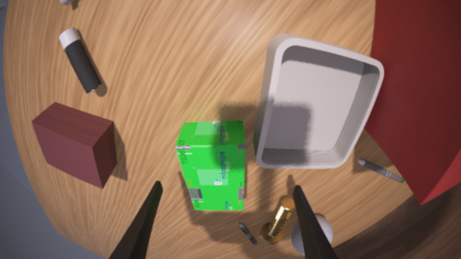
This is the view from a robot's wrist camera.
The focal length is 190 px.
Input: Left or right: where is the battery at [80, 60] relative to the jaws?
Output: left
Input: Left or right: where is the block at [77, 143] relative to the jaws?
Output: left
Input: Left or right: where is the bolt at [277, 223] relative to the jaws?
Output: right
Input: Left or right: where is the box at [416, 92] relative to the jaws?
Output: right
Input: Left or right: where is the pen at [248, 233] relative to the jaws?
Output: right
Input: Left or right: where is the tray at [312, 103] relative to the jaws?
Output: right
